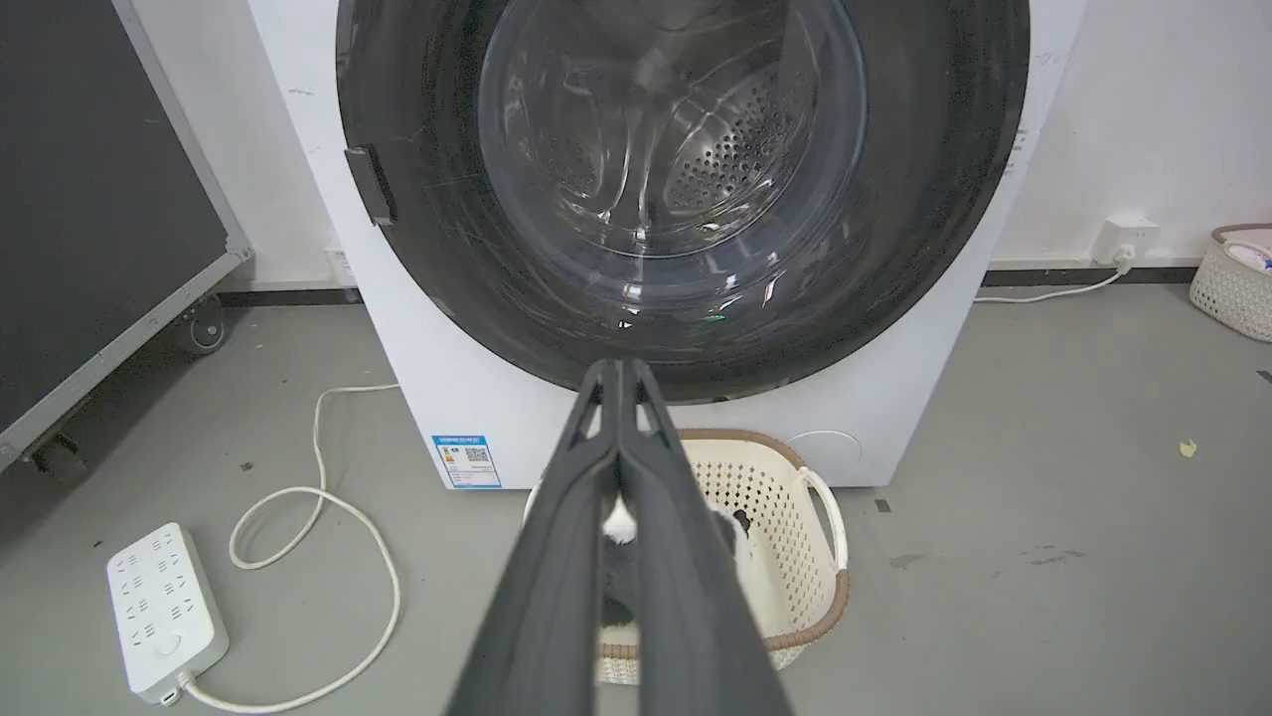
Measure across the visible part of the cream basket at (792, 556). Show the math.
Actual size ≈ 22.5 cm
Opposite edges: (741, 431), (824, 633)
Size in pixels = √((824 − 741)² + (633 − 431)²) = 218 px
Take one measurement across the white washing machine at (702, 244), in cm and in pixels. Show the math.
Actual size ≈ 59.4 cm
Opposite edges: (343, 244), (995, 244)
Size in pixels = 995 − 343 = 652 px
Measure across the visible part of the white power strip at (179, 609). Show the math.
Actual size ≈ 11.2 cm
Opposite edges: (118, 632), (212, 598)
Size in pixels = √((212 − 118)² + (632 − 598)²) = 100 px
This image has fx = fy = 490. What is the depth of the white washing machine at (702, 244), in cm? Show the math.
Distance = focal length × actual size ÷ size in pixels = 490 × 59.4 ÷ 652 = 44.6 cm
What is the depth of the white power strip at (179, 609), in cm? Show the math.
Distance = focal length × actual size ÷ size in pixels = 490 × 11.2 ÷ 100 = 54.9 cm
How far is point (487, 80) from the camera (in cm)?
37.4
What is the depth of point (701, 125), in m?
0.410
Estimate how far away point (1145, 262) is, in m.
0.987
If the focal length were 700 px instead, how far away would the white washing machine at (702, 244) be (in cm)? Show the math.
Distance = focal length × actual size ÷ size in pixels = 700 × 59.4 ÷ 652 = 63.8 cm
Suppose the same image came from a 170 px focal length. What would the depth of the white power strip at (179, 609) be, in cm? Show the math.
Distance = focal length × actual size ÷ size in pixels = 170 × 11.2 ÷ 100 = 19.0 cm
